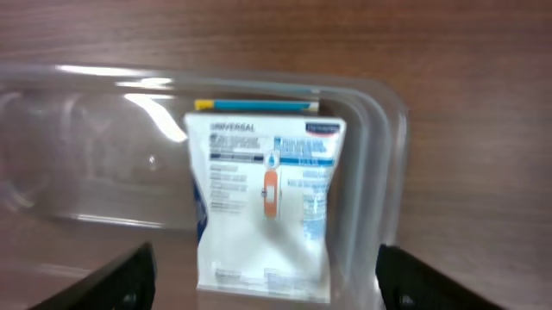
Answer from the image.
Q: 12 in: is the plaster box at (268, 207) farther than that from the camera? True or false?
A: False
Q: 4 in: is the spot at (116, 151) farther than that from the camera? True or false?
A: True
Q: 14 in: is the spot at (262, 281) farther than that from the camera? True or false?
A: False
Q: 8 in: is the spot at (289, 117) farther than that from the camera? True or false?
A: False
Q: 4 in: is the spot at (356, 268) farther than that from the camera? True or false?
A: True
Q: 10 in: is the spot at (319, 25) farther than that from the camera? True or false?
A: False
